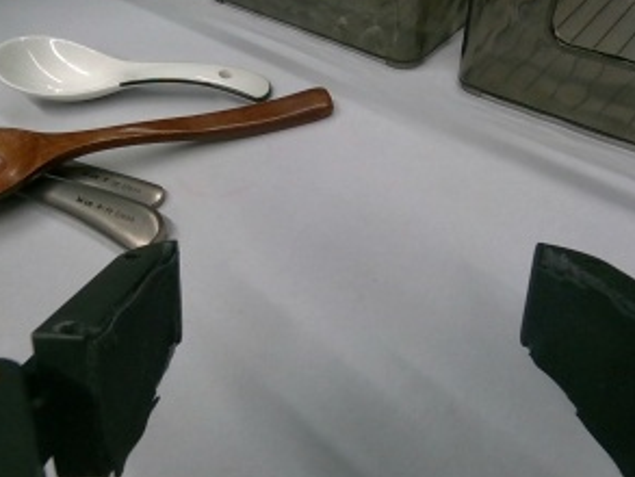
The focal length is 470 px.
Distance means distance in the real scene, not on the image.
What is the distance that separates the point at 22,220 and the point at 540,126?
0.676ft

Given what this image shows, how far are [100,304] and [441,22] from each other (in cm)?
20.4

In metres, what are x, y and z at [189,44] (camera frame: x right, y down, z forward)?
(-0.069, -0.105, 0.252)

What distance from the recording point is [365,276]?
150 millimetres

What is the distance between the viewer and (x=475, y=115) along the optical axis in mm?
193

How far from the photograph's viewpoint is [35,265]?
0.17 m

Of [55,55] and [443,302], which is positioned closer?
[443,302]

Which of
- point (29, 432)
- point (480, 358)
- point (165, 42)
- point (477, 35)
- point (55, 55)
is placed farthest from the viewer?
point (165, 42)

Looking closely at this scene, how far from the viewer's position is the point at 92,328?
0.202ft

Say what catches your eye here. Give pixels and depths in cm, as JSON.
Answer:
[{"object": "white spoon", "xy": [79, 68], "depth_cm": 22.7}, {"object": "wooden spoon", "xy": [63, 150], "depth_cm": 17.6}]

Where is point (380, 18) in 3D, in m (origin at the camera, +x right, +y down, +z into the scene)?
(0.028, -0.097, 0.207)

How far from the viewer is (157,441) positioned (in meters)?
0.12

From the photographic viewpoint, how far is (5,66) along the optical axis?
21.7cm

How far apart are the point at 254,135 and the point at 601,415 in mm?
159

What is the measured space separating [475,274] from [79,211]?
0.14 metres

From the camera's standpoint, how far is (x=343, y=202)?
170mm

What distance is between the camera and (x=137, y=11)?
283 millimetres

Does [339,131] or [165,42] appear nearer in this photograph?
[339,131]
